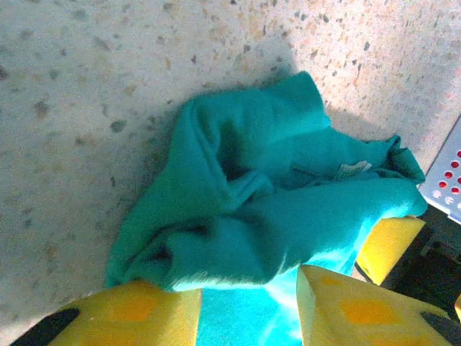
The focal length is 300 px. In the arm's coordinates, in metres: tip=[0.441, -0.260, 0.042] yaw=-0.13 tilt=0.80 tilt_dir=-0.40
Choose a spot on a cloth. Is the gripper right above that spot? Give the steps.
Cloth: pixel (262, 192)
Going straight down, the gripper lands at: (199, 234)
Gap right in the image ≈ 0.017 m
Gap up in the image ≈ 0.020 m
Image right, in the arm's axes = (cos(yaw), sin(yaw)) = (cos(-0.13), sin(-0.13)) = (0.992, -0.130)
Image up, in the arm's axes = (-sin(yaw), cos(yaw)) = (0.130, 0.992)
Move = gap right * image right + gap up * image up = 0.017 * (0.992, -0.130) + 0.020 * (0.130, 0.992) = (0.019, 0.018) m
New position = tip + move = (0.441, -0.260) + (0.019, 0.018) = (0.460, -0.242) m
Distance to move = sqrt(0.019^2 + 0.018^2) = 0.026 m
Lined up (within 0.02 m)? 0.026 >= 0.02, so no
